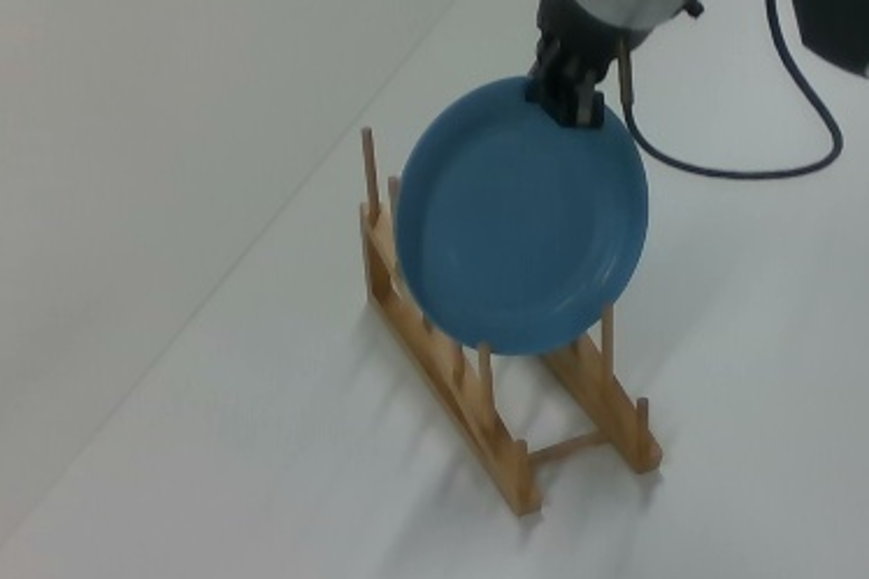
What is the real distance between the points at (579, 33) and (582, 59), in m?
0.031
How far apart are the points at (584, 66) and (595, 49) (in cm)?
2.1
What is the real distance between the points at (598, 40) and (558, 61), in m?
0.074
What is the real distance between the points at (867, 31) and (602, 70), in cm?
20.7
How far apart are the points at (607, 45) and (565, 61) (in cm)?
5.5
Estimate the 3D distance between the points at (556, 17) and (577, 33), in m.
0.016
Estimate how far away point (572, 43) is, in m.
0.852
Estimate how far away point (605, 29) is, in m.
0.825
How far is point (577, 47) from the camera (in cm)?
85.5
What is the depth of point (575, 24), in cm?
83.5
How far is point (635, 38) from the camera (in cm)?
84.2
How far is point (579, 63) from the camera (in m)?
0.871
